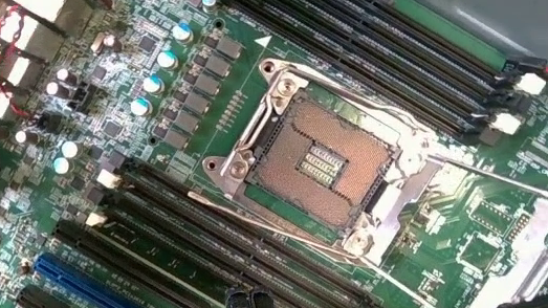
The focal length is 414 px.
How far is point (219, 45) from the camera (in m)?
0.20
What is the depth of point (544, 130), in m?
0.20
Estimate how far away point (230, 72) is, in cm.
20.4
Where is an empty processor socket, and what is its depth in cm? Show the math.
Position in the image: (319, 155)
Edges: (271, 135), (372, 192)
Size in the image = √((372 − 271)² + (192 − 135)²) = 116 px
True size ≈ 5.7 cm
Distance from the camera = focal length × true size / size in the image = 414 × 5.7 / 116 = 20.3 cm
